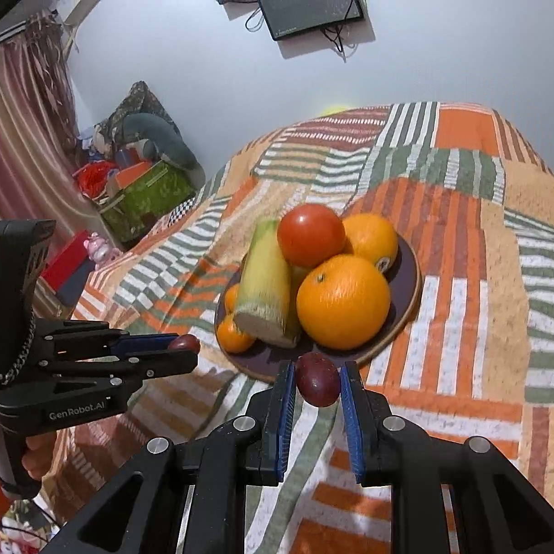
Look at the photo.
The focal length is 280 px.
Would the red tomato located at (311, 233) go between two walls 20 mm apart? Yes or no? No.
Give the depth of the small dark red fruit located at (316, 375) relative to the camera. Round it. 0.12 m.
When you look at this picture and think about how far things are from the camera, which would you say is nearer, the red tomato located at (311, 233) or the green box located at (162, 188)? The red tomato.
